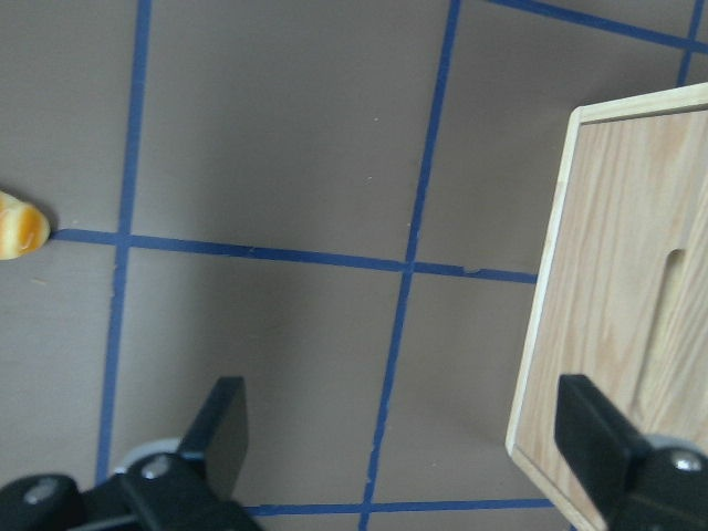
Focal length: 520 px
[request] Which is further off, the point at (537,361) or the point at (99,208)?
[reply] point at (537,361)
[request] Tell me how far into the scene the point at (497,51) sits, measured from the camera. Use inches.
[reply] 17.8
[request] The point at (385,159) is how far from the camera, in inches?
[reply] 17.7
